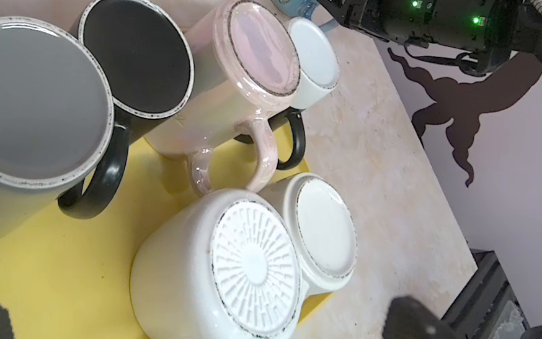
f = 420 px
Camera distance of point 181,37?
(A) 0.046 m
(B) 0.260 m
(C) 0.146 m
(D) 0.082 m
B
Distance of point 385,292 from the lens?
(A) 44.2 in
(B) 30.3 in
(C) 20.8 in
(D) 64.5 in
C
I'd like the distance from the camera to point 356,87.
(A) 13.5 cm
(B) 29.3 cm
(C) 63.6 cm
C
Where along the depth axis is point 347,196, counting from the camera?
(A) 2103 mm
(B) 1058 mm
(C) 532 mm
C
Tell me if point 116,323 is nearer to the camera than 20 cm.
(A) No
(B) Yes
A
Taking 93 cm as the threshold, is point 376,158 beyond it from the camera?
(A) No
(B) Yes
A
